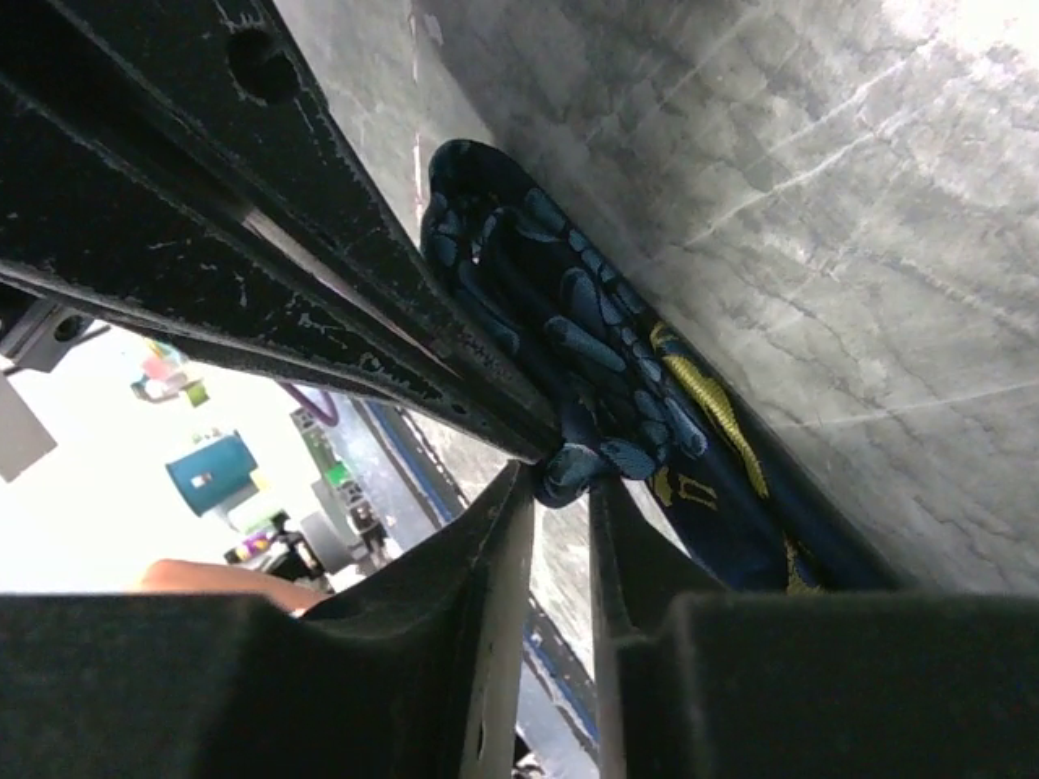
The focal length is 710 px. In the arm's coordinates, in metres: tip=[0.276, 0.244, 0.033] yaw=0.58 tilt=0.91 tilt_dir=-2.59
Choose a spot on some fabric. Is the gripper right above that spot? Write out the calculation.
Fabric: at (633, 390)
Where the gripper would land: (639, 425)
Offset right in the image ≈ 0.008 m
Offset up in the image ≈ 0.026 m
Image right, in the arm's axes = (cos(yaw), sin(yaw)) = (cos(0.58), sin(0.58)) = (0.836, 0.548)
Image up, in the arm's axes = (-sin(yaw), cos(yaw)) = (-0.548, 0.836)
Move = offset right × image right + offset up × image up = 0.008 × (0.836, 0.548) + 0.026 × (-0.548, 0.836) = (-0.008, 0.026) m
Target = tip + move = (0.276, 0.244) + (-0.008, 0.026) = (0.268, 0.270) m
Distance to move = √((-0.008)² + 0.026²) = 0.027 m
Lined up (within 0.02 m)? 0.027 ≥ 0.02, so no
